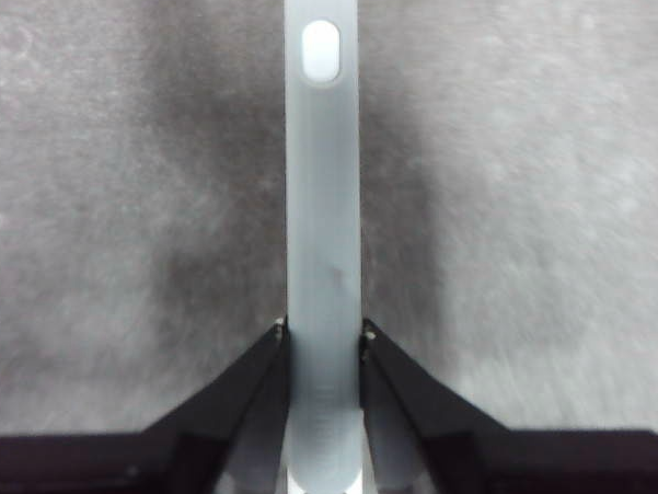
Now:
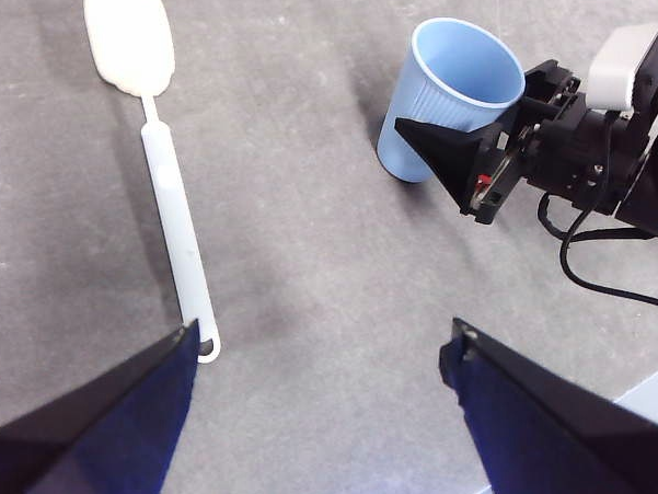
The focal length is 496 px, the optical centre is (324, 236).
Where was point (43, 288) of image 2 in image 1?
[61, 281]
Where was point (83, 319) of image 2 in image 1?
[121, 357]
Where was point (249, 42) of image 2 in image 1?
out of view
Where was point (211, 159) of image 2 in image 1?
[416, 62]
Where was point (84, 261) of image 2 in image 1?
[144, 238]
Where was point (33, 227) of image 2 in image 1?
[65, 155]
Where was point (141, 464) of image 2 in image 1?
on the gripper
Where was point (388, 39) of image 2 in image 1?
out of view
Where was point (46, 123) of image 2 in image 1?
out of view
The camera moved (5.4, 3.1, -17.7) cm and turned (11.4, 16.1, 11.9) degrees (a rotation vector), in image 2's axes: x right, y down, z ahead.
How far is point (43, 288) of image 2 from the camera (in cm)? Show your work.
Same point in image 1: (61, 281)
Lens distortion: small
With the camera's turn undone = (61, 281) rotated by (-11.4, -16.1, -11.9) degrees = (-146, 495)
Disparity in y = 495 - 288 = 207 px
Pixels from centre = 495 - 236 = 259 px
Depth = (focal length * move down - pixels from centre * move ahead) / disparity = (496 * 3.1 - 259 * (-17.7)) / 207 = (1537.6 - (-4584.3)) / 207 = 6121.9 / 207 = 29.6 cm
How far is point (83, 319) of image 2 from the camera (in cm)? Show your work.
Same point in image 1: (121, 357)
Lens distortion: small
With the camera's turn undone = (121, 357) rotated by (-11.4, -16.1, -11.9) degrees = (-45, 571)
Disparity in y = 571 - 319 = 252 px
Pixels from centre = 571 - 236 = 335 px
Depth = (focal length * move down - pixels from centre * move ahead) / disparity = (496 * 3.1 - 335 * (-17.7)) / 252 = (1537.6 - (-5929.5)) / 252 = 7467.1 / 252 = 29.6 cm
